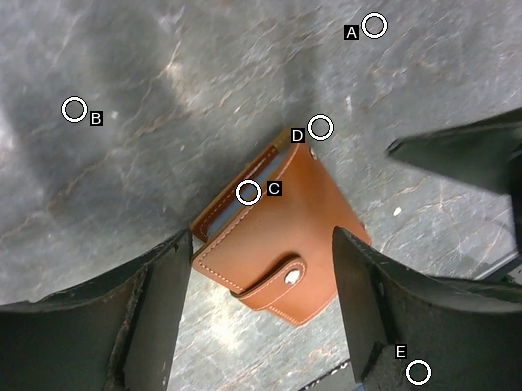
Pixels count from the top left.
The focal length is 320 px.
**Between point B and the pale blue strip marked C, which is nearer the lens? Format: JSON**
{"value": "point B"}

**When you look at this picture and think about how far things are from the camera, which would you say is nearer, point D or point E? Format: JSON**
{"value": "point E"}

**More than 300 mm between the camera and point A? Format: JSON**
{"value": false}

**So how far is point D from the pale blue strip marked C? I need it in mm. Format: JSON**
{"value_mm": 55}

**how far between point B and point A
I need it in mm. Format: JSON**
{"value_mm": 143}

